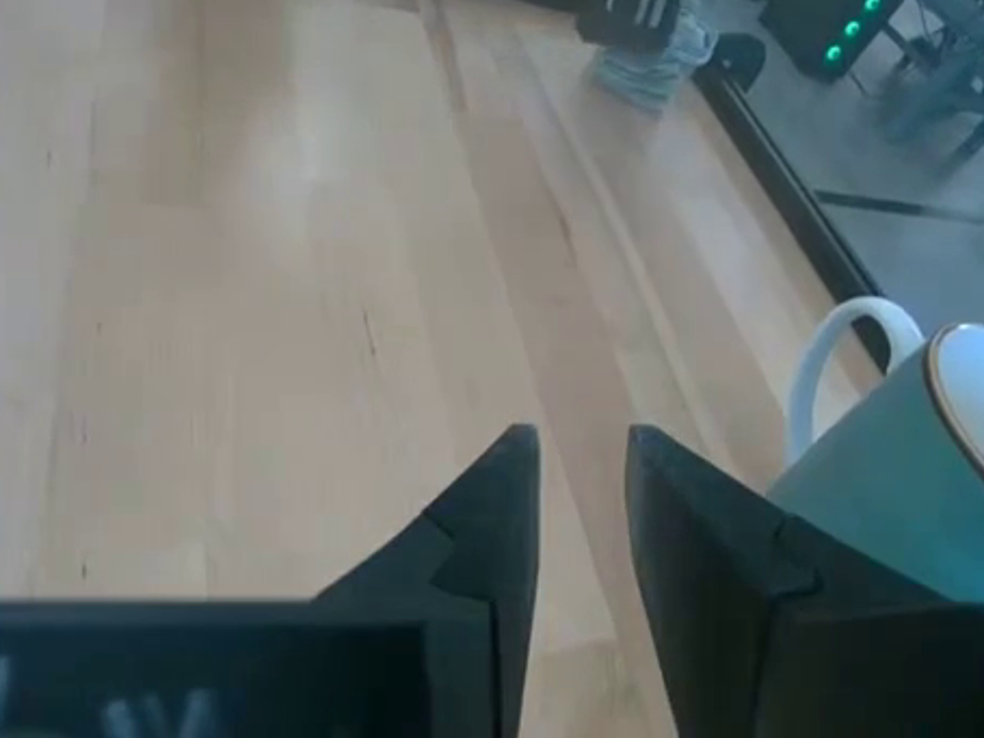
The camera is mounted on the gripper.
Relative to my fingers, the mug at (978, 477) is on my right.
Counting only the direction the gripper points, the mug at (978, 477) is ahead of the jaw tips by 9.4 cm.
